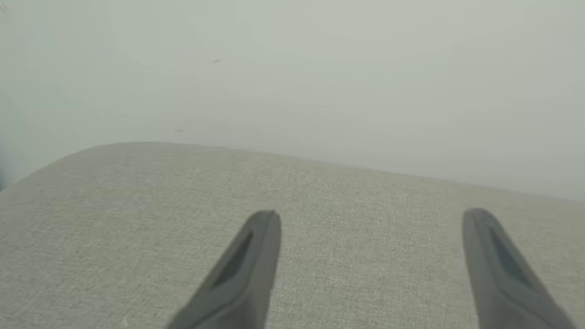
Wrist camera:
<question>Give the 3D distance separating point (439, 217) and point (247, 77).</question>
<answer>I'd say 14.7 in.</answer>
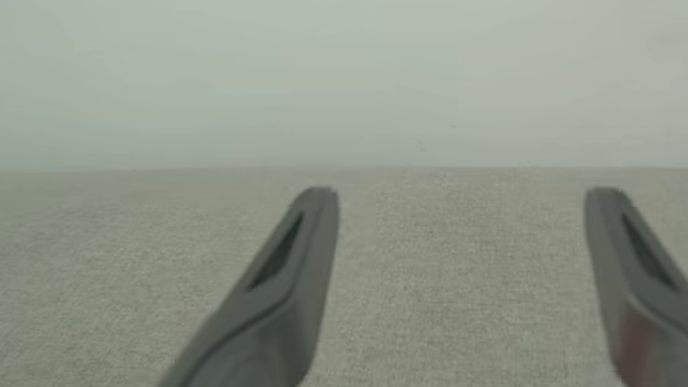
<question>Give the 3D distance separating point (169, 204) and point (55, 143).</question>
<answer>I'd say 15.4 in.</answer>
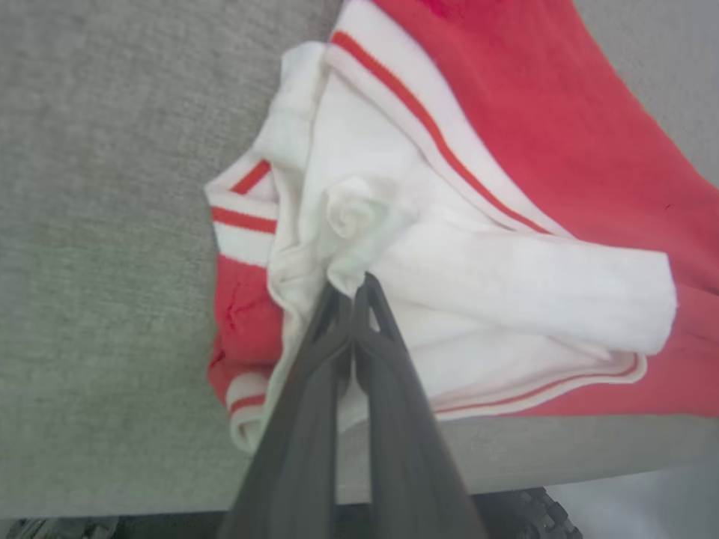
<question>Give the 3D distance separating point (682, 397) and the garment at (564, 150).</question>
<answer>I'd say 7.6 in.</answer>
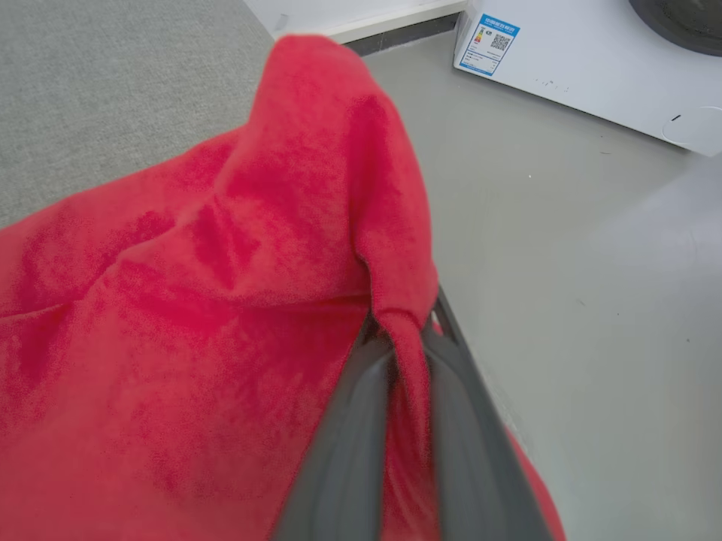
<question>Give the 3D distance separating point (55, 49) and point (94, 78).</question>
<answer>I'd say 1.2 in.</answer>
